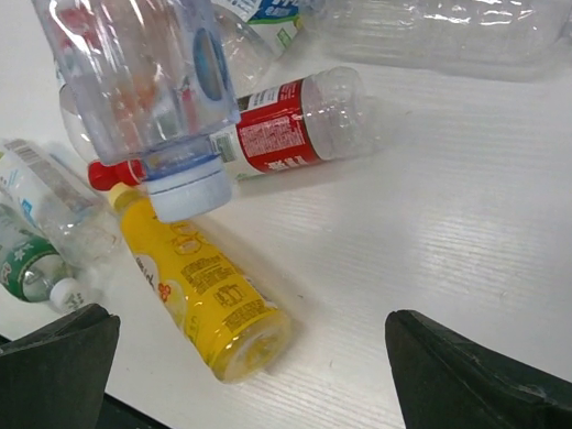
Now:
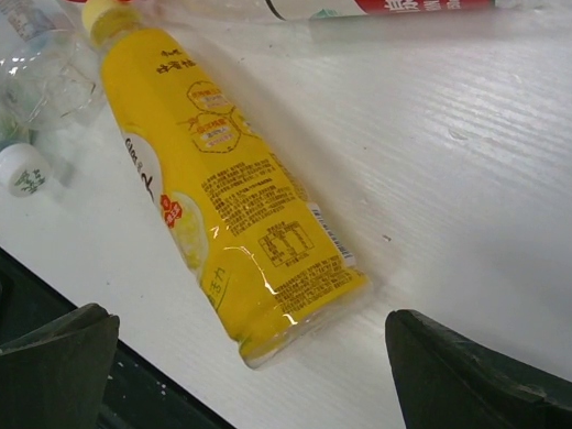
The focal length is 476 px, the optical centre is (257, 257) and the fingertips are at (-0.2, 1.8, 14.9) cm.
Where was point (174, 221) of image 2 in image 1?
[166, 297]
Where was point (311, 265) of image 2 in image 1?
[244, 304]
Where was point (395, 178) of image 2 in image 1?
[298, 260]
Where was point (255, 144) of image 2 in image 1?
[210, 248]
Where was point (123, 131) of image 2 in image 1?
[135, 254]
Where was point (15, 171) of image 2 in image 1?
[65, 294]
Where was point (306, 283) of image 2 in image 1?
[242, 314]
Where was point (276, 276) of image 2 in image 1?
[224, 312]
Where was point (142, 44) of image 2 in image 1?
[144, 206]
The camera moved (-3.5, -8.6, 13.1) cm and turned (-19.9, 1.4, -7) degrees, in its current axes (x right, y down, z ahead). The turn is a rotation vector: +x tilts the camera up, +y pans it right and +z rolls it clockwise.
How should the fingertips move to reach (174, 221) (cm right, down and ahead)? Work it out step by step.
Same point in image 1: (166, 297)
Lens distortion: small
Without the rotation = (166, 297) rotated by (19.9, -1.4, 7) degrees = (156, 116)
Disparity in y = 116 − 221 = -105 px
Pixels from centre = 116 − 257 = -141 px
Depth = (focal length × move down − pixels from centre × move ahead) / disparity = (476 × (-8.6) − (-141) × 13.1) / (-105) = (-4093.6 − (-1847.1)) / (-105) = -2246.5 / (-105) = 21.4 cm
Right of the camera = (x − centre x) × depth / focal length = (174 − 257) × 21.4 / 476 = -3.7 cm
Down from the camera = (y − centre y) × depth / focal length = (221 − 257) × 21.4 / 476 = -1.6 cm
From the fingertips = (right, down, depth) − fingertips = (-3.7, -1.6, 21.4) − (-0.2, 1.8, 14.9) = (-3.5, -3.4, 6.5) cm
Is that point where the fingertips would close? no
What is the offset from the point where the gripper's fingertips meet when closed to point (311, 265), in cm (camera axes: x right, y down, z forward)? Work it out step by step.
Same point in image 1: (244, 304)
Lens distortion: small
Without the rotation = (244, 304) rotated by (19.9, -1.4, 7) degrees = (236, 134)
Disparity in y = 134 − 265 = -131 px
Pixels from centre = 134 − 257 = -123 px
Depth = (focal length × move down − pixels from centre × move ahead) / disparity = (476 × (-8.6) − (-123) × 13.1) / (-131) = (-4093.6 − (-1611.3)) / (-131) = -2482.3 / (-131) = 18.9 cm
Right of the camera = (x − centre x) × depth / focal length = (311 − 257) × 18.9 / 476 = 2.1 cm
Down from the camera = (y − centre y) × depth / focal length = (265 − 257) × 18.9 / 476 = 0.3 cm
From the fingertips = (right, down, depth) − fingertips = (2.1, 0.3, 18.9) − (-0.2, 1.8, 14.9) = (2.3, -1.5, 4.0) cm
Is that point where the fingertips would close? no
